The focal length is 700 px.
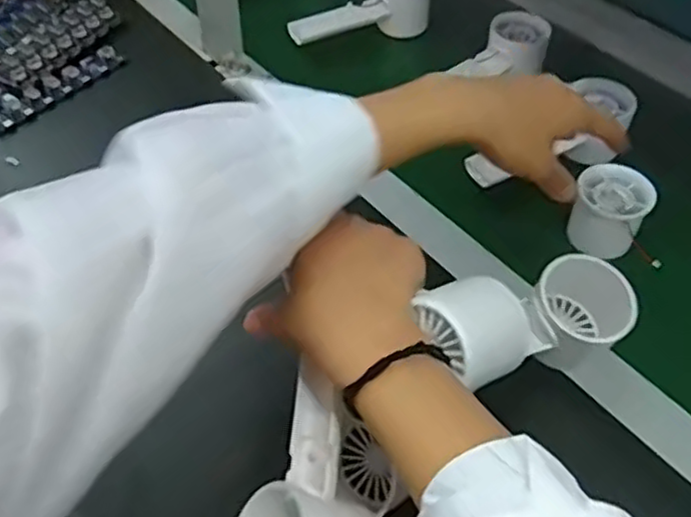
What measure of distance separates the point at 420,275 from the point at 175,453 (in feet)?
0.68

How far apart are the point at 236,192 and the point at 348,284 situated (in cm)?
7.7

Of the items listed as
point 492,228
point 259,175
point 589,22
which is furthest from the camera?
point 589,22

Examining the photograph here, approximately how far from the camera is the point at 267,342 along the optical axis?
46.1 cm

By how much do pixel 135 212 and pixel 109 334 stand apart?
0.165 ft

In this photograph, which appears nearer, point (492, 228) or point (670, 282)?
point (492, 228)

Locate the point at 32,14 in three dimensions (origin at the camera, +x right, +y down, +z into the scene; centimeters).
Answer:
(-32.3, -25.3, 71.9)

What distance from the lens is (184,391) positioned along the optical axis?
45.3 cm

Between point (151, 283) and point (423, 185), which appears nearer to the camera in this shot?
point (151, 283)

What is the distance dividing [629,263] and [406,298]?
23.64 inches

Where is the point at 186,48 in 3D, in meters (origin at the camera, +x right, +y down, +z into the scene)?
(-0.164, -0.218, 0.719)

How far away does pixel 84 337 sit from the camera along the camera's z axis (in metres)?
0.27

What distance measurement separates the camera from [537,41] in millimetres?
656

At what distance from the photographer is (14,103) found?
25.75 inches

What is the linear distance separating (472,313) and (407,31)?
478 mm

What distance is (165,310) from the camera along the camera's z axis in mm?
292

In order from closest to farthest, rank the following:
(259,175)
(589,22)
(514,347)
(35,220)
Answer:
(35,220)
(259,175)
(514,347)
(589,22)

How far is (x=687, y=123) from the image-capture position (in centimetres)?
81.8

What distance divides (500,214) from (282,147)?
12.06 inches

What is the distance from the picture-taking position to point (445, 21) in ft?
2.45

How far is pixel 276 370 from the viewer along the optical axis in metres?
0.46

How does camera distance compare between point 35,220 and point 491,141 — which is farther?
point 491,141

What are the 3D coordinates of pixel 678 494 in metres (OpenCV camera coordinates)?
(0.354, 0.251, 0.747)
